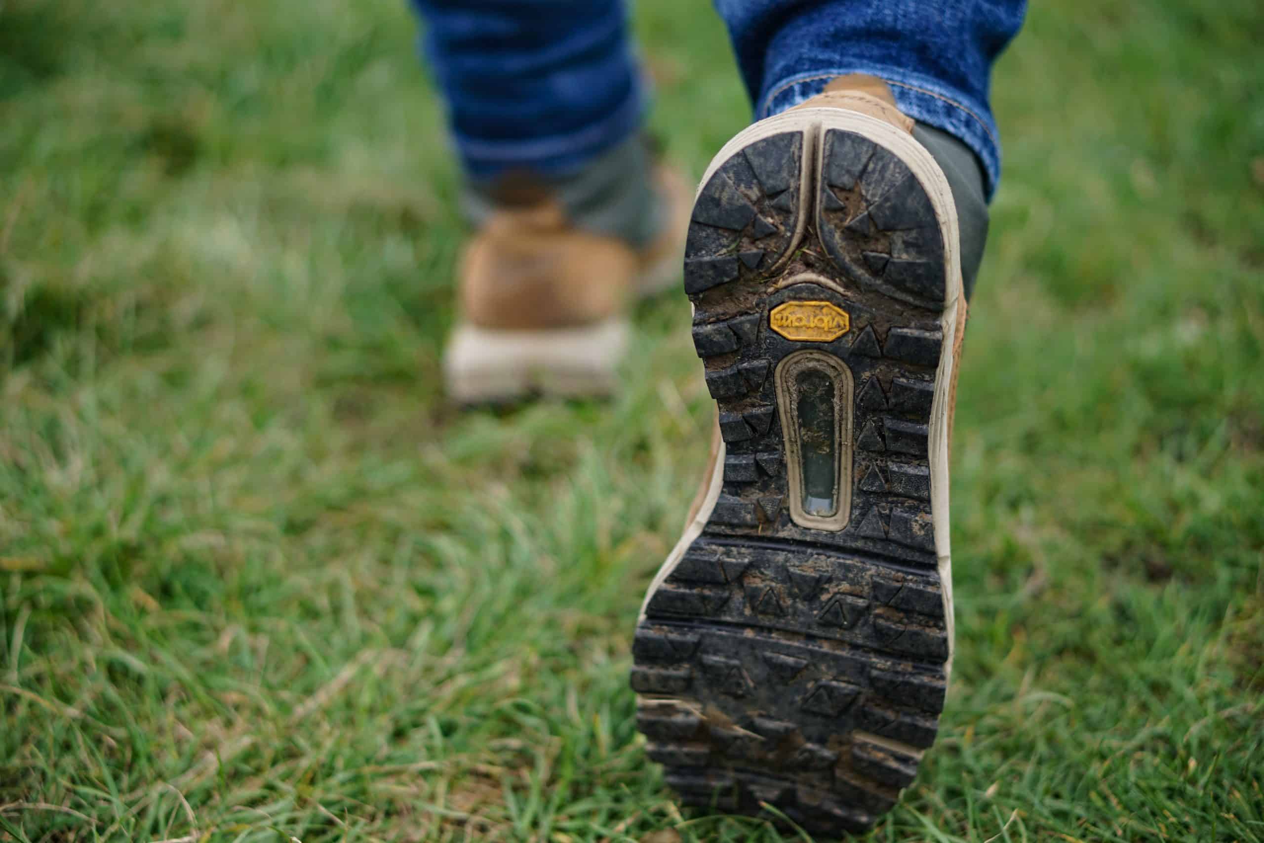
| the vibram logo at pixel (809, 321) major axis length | 3.1 cm |
